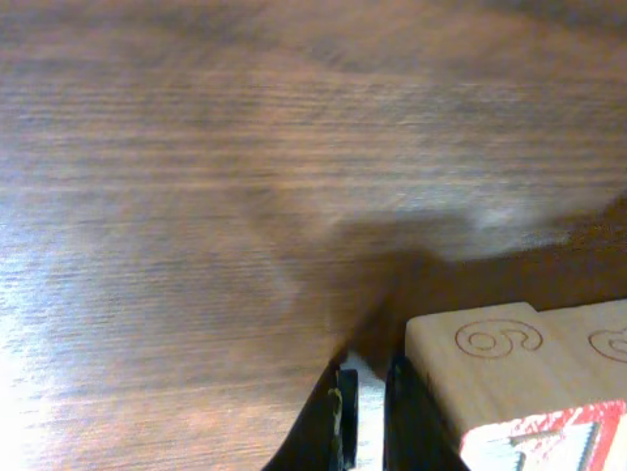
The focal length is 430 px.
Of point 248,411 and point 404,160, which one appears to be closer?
point 404,160

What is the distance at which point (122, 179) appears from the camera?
74 millimetres

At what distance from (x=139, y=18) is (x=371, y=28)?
3.5cm

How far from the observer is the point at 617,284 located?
3.78 inches

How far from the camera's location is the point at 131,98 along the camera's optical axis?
0.227 ft

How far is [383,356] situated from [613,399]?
46 millimetres

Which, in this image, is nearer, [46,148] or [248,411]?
[46,148]

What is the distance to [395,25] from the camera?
2.69 inches

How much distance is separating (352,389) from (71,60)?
0.244 feet

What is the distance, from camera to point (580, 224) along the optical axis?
8.8 centimetres

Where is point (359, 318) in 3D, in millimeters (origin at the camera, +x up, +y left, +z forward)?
(-18, -10, 91)

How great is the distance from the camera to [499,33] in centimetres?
7.0

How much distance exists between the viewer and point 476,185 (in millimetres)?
81

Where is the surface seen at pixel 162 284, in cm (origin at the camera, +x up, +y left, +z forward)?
(-0.9, 2.8, 8.3)

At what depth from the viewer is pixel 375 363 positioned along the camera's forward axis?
0.318 ft

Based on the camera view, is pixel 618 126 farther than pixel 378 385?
No

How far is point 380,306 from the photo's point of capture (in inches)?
3.57

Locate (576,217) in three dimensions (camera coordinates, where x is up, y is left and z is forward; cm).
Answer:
(0.4, -5.7, 8.7)

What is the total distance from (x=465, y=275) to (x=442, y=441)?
0.038 metres

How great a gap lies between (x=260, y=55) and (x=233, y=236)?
0.032 meters

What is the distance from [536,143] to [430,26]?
1.22 inches
